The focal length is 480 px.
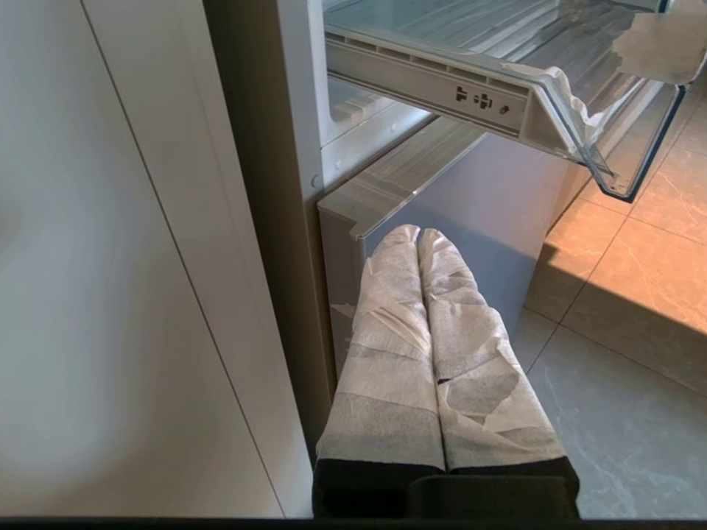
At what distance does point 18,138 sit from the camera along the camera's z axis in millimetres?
233

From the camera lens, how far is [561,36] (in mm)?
658

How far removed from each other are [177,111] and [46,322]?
145 mm

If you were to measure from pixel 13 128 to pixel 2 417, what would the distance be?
0.170m

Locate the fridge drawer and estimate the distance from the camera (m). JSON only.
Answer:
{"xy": [493, 95], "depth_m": 0.319}

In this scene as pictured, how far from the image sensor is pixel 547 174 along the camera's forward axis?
756mm

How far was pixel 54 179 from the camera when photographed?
0.253 m

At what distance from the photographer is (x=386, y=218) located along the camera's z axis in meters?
0.384

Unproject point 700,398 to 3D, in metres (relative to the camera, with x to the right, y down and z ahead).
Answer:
(0.839, 0.323, 1.107)

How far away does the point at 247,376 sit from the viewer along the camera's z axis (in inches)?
18.67

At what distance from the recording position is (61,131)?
0.247 m

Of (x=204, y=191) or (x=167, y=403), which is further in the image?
(x=167, y=403)

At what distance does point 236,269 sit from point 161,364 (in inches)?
3.65

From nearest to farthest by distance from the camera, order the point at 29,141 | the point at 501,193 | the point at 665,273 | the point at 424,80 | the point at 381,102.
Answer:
the point at 29,141 < the point at 424,80 < the point at 381,102 < the point at 501,193 < the point at 665,273

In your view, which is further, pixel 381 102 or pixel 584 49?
pixel 584 49

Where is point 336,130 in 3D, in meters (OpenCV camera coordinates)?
(-0.014, -0.110, 0.396)

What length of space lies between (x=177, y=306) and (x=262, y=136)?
142 millimetres

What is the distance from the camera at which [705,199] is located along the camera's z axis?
1641 mm
